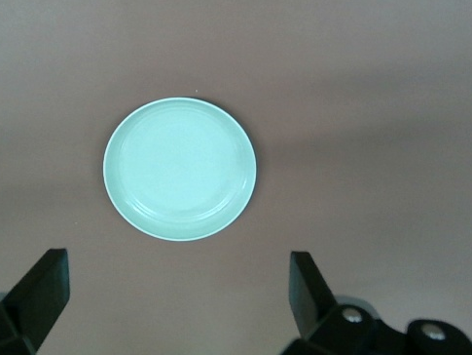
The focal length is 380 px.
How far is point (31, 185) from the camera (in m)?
0.517
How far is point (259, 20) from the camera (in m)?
0.464
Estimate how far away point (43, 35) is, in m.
0.467
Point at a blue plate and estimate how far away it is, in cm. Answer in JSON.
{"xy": [180, 165], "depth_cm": 50.2}
